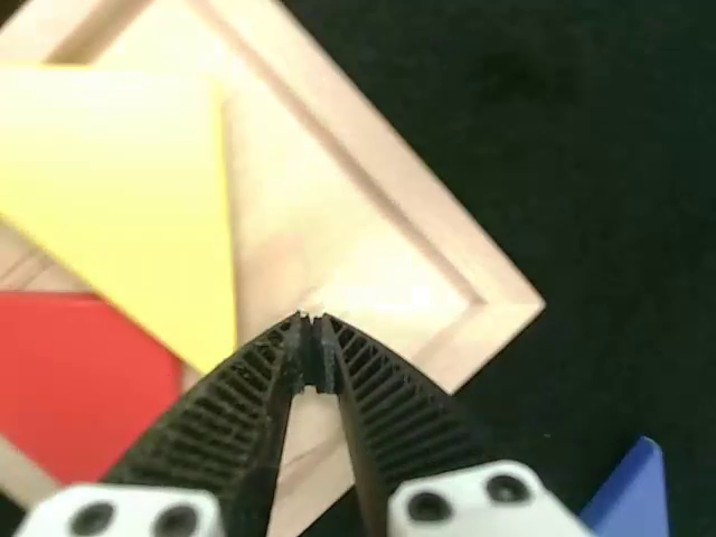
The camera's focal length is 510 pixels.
How far off is the surface at 289,41 from whoever took this picture in cm? A rough figure will do. Number only.
=> 11
How far off is the surface at 361,56 from whoever took this picture in cm? A rough figure will do. Number only.
=> 12
How far off is the surface at 436,219 from whoever took this picture in cm? A rough figure will do. Number only.
=> 12
How far off is the surface at 674,131 from whoever took this picture in cm? A rough figure will do. Number only.
=> 13
How far off is the surface at 606,142 from whoever took this picture in cm? A rough figure will do. Number only.
=> 13
How far off is the surface at 380,69 from whoever took this picture in cm? A rough figure will do. Number only.
=> 12
How far back from the lens is the surface at 668,487 in cm? A rough figure will do. Number only.
=> 15
